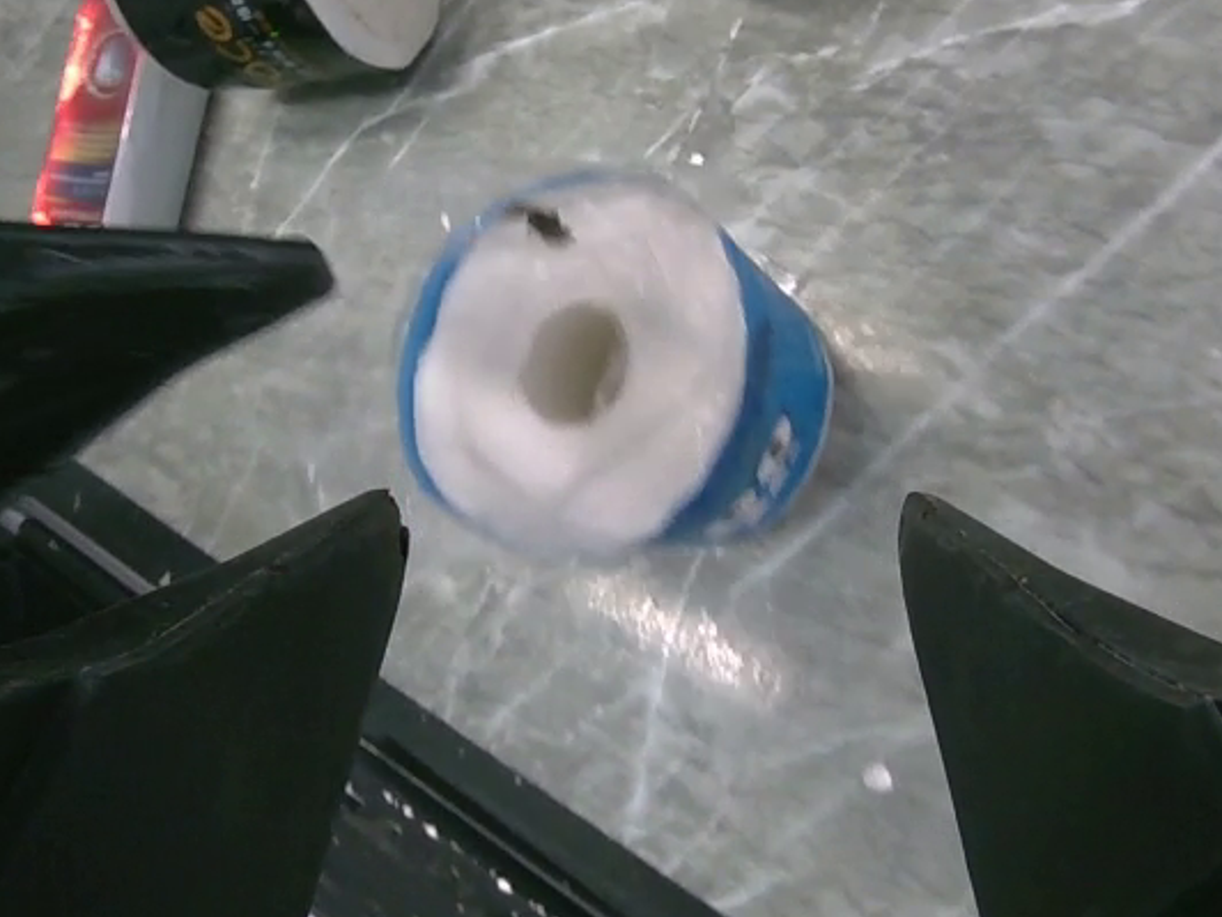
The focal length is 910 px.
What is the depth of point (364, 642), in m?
0.131
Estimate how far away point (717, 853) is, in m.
0.328
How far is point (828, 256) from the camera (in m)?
0.344
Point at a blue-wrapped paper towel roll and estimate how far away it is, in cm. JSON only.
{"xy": [612, 387], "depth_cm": 25.5}
